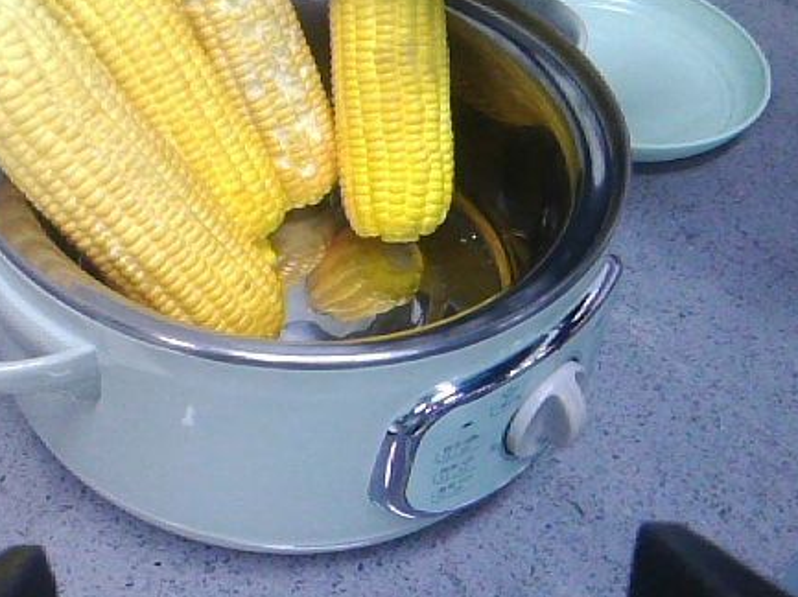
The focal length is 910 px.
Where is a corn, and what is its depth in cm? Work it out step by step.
Location: (32, 91)
Opposite edges: (27, 195), (127, 103)
Apparent size = √((127 − 27)² + (195 − 103)²) = 136 px
True size ≈ 4.4 cm
Depth = focal length × true size / apparent size = 910 × 4.4 / 136 = 29.4 cm
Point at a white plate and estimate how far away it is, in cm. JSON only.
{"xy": [686, 72], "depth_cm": 59.5}
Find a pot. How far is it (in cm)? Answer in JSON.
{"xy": [257, 444], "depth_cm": 28.7}
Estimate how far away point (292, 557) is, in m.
0.368
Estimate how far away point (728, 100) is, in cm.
56.9
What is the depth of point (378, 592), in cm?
36.2
